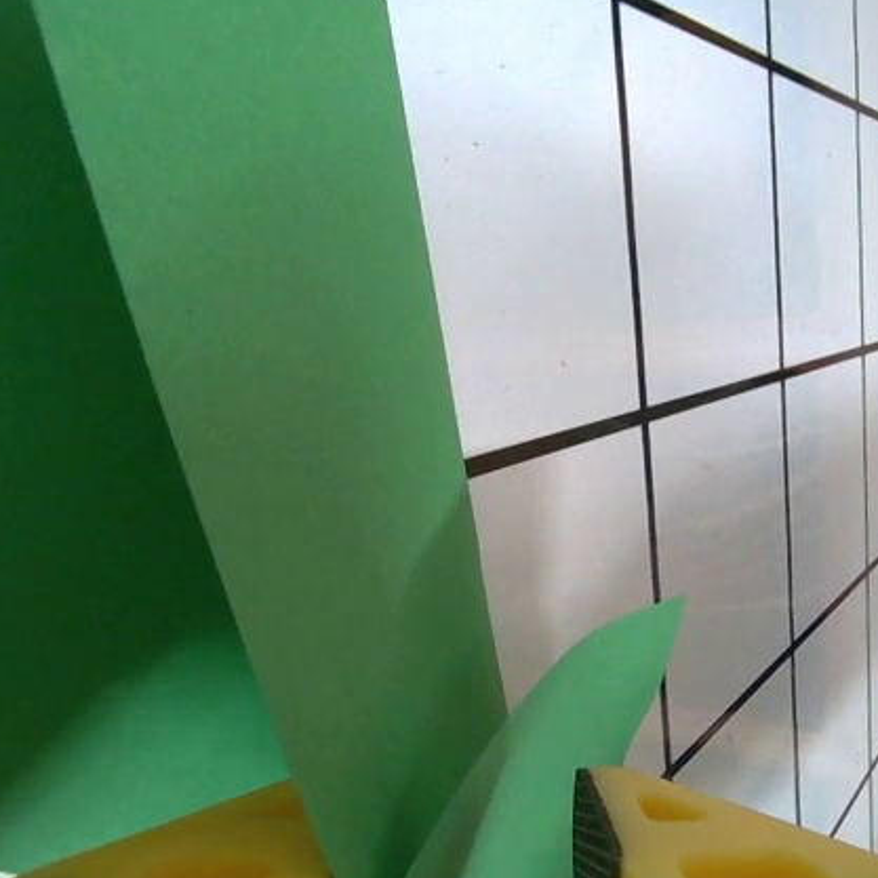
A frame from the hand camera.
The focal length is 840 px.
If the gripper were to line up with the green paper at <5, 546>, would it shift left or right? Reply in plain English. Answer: Compared with the jaws, the green paper at <5, 546> is off to the left.
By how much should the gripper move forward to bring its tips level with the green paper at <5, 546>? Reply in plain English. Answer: The green paper at <5, 546> lies ahead of the gripper tips, along the gripper axis, by 13 mm.
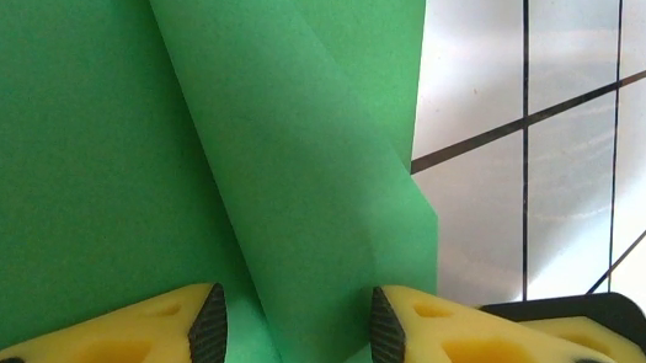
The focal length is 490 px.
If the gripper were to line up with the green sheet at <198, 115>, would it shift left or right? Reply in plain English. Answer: Compared with the jaws, the green sheet at <198, 115> is off to the left.
